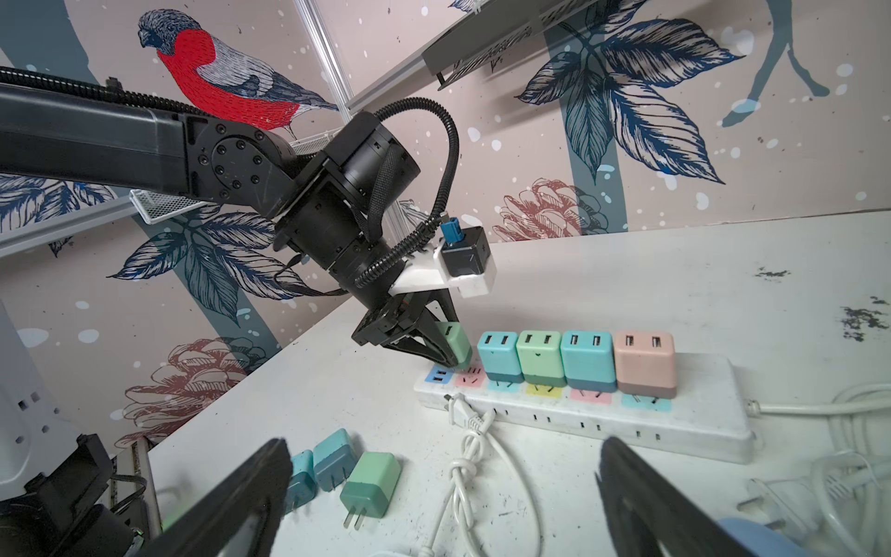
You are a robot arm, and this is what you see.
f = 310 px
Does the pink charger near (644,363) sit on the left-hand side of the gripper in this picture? no
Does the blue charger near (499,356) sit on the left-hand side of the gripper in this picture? no
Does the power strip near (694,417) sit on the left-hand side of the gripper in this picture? no
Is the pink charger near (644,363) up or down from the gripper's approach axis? down
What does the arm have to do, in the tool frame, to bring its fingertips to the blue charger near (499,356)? right 5.9 centimeters, down 12.4 centimeters and forward 18.4 centimeters
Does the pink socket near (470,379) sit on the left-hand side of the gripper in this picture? no
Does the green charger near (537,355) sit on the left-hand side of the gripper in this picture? no
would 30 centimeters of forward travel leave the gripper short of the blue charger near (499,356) no
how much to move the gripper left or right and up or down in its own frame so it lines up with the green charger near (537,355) right 9.0 centimeters and down 10.9 centimeters
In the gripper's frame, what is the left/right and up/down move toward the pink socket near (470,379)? right 3.3 centimeters and down 17.2 centimeters
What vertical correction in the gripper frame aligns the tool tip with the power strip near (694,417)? down 10.5 centimeters
